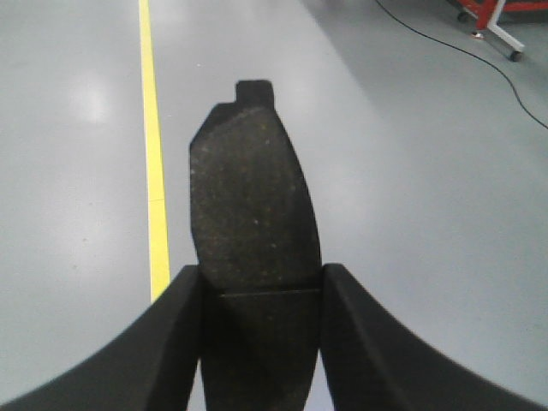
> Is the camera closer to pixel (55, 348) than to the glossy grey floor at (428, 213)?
yep
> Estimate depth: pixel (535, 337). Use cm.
116.1 centimeters or so.
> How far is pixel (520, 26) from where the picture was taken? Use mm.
The camera is 2611 millimeters from pixel (520, 26).
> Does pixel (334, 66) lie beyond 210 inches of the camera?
nope
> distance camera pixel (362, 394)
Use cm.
It's 8.1 centimeters away.
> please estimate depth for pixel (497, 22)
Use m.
I'd estimate 2.641 meters.
